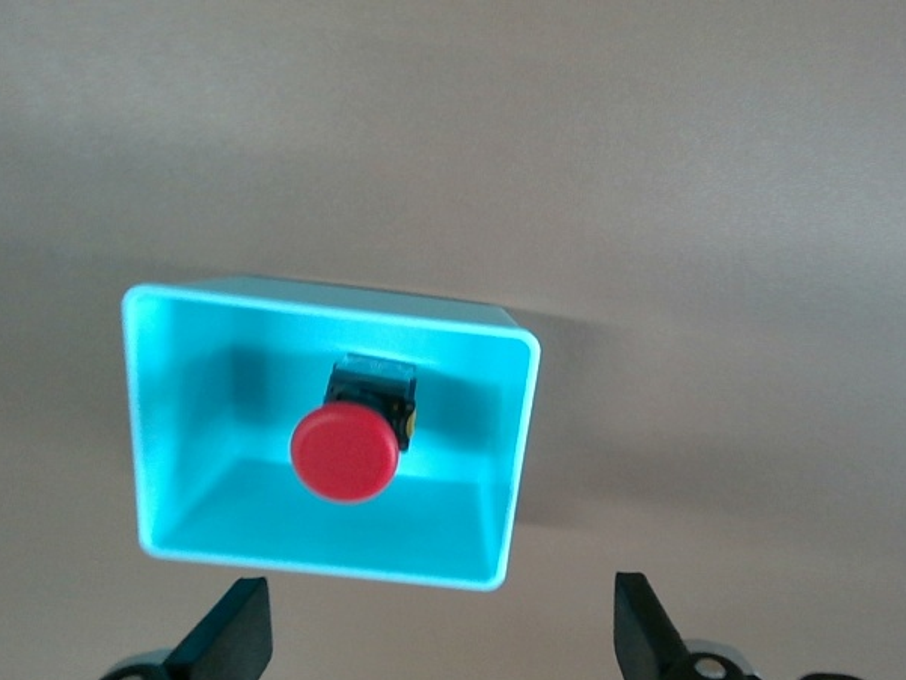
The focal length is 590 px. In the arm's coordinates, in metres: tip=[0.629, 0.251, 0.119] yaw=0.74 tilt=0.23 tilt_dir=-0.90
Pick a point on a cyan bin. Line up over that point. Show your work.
Cyan bin: at (516, 454)
Where the gripper would land: (464, 414)
Offset right in the image ≈ 0.023 m
Offset up in the image ≈ 0.012 m (measured parallel to the ground, though from here the point appears below the landing spot)
Image right, in the arm's axes = (cos(yaw), sin(yaw)) = (cos(0.74), sin(0.74)) = (0.738, 0.674)
Image up, in the arm's axes = (-sin(yaw), cos(yaw)) = (-0.674, 0.738)
Move = offset right × image right + offset up × image up = 0.023 × (0.738, 0.674) + 0.012 × (-0.674, 0.738) = (0.009, 0.024) m
Goal = tip + move = (0.629, 0.251) + (0.009, 0.024) = (0.638, 0.275) m
Length of the move = √(0.009² + 0.024²) = 0.026 m
Lined up before moving (within 0.02 m)? 0.026 ≥ 0.02, so no
